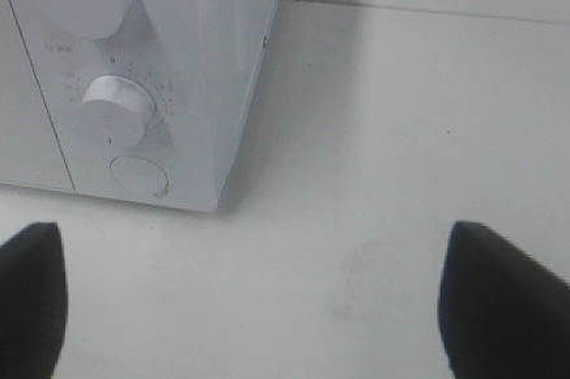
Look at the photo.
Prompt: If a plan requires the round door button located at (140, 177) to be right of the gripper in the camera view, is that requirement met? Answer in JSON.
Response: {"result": "no"}

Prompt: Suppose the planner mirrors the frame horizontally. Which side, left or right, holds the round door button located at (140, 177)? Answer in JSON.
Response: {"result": "right"}

